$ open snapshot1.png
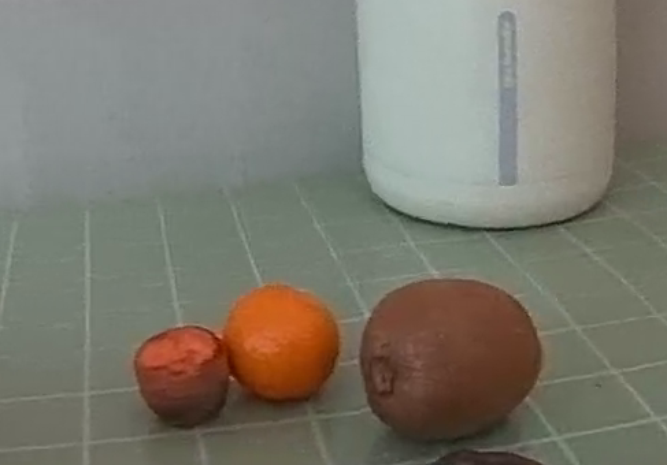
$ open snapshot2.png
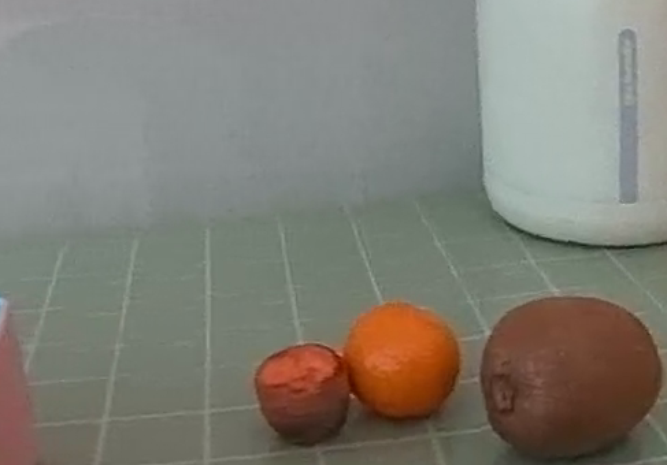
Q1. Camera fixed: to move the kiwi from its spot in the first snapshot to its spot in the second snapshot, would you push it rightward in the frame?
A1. Yes

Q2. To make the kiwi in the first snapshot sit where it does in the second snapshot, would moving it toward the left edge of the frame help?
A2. No

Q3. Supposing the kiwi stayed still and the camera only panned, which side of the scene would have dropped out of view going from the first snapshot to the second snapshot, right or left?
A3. Right

